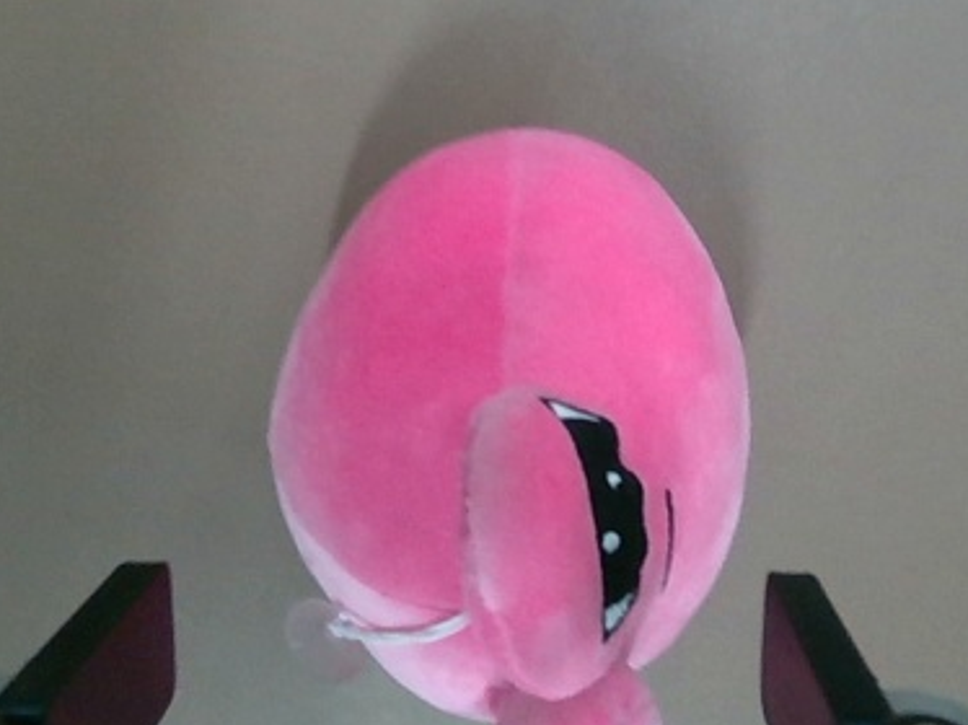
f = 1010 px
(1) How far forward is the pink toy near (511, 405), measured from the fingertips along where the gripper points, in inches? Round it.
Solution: Roughly 2 in
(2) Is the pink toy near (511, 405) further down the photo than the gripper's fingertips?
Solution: No
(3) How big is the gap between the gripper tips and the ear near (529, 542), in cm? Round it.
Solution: Roughly 3 cm
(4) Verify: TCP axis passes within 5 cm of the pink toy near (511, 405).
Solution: Yes
